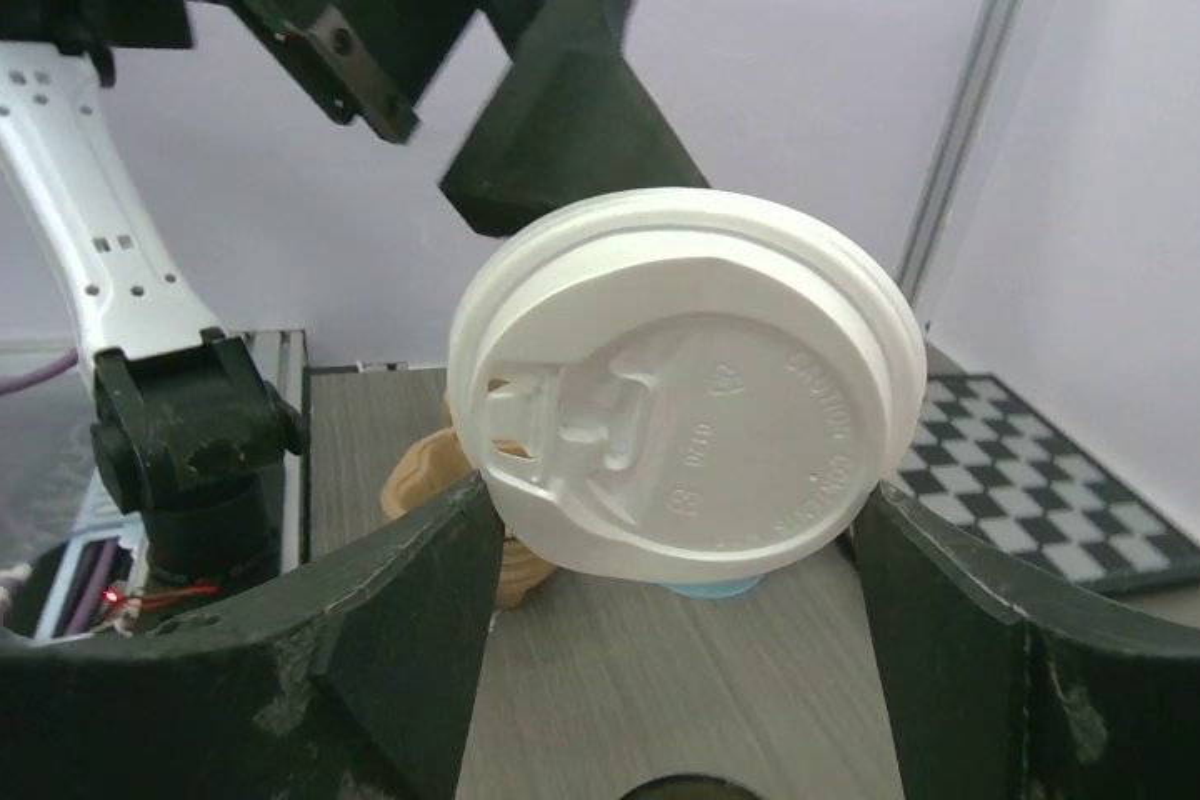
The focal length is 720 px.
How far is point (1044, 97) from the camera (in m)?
0.773
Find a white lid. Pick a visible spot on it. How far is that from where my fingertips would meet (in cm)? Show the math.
Where the fingertips would meet: at (680, 496), depth: about 14.9 cm
White lid: at (690, 329), depth: about 12.1 cm
Forward = object depth - fingertip depth = 12.1 - 14.9 = -2.8 cm
Right of the fingertips: about 0.2 cm
Down from the fingertips: about -3.1 cm
Total distance = sqrt(forward^2 + right^2 + down^2) = sqrt((-2.8)^2 + 0.2^2 + (-3.1)^2) = 4.2 cm
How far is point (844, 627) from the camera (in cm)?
49.7
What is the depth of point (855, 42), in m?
0.745
